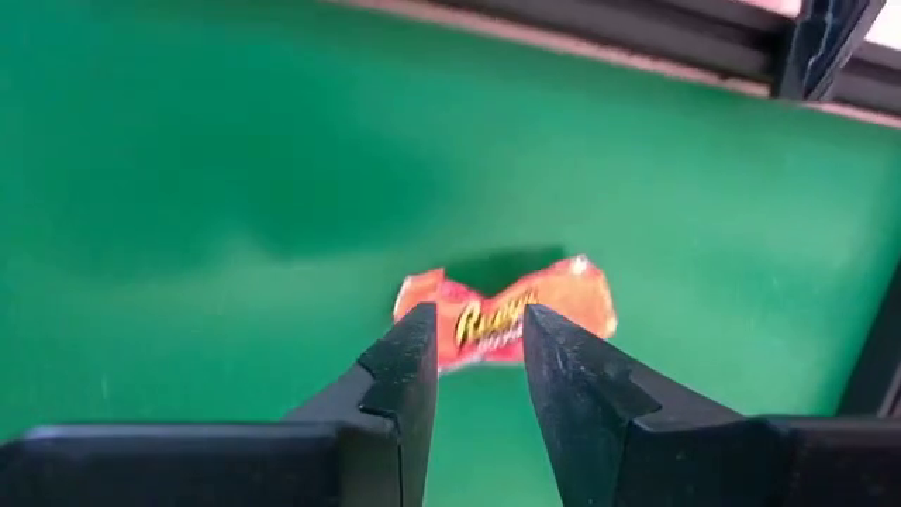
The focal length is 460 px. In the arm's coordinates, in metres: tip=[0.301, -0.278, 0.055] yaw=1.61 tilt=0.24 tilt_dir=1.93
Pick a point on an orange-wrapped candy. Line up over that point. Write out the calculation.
Orange-wrapped candy: pixel (480, 321)
Spot straight below the gripper: (441, 261)
Offset right in the image: about 0.010 m
Offset up in the image: about -0.017 m
Image right, in the arm's axes = (cos(yaw), sin(yaw)) = (cos(1.61), sin(1.61)) = (-0.039, 0.999)
Image up, in the arm's axes = (-sin(yaw), cos(yaw)) = (-0.999, -0.039)
Move = offset right * image right + offset up * image up = 0.010 * (-0.039, 0.999) + (-0.017) * (-0.999, -0.039) = (0.017, 0.011) m
Goal = tip + move = (0.301, -0.278) + (0.017, 0.011) = (0.318, -0.267) m
Distance to move = sqrt(0.017^2 + 0.011^2) = 0.02025 m
Lined up before moving (within 0.02 m)? 0.02025 >= 0.02, so no
